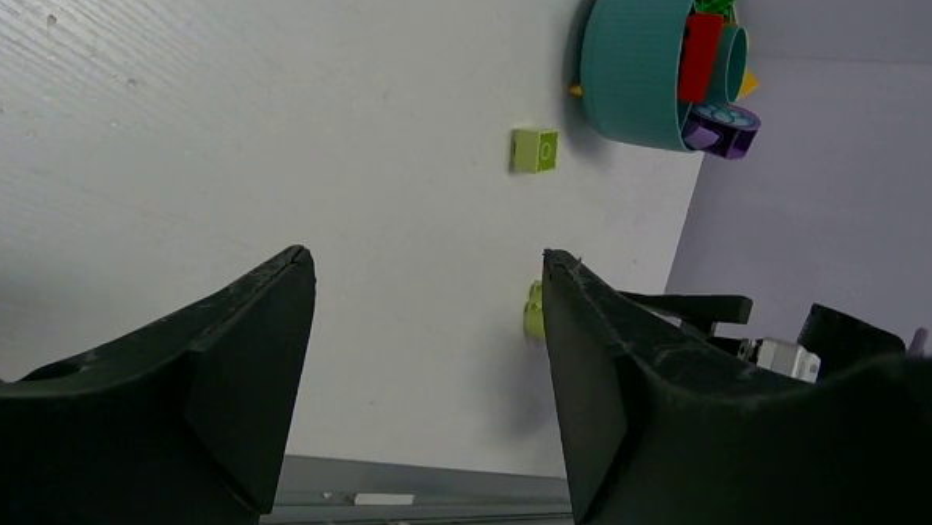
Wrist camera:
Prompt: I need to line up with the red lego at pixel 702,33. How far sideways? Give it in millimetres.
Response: 189 mm right

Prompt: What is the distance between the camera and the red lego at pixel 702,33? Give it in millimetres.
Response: 449 mm

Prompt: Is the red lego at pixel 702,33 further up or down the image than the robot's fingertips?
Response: up

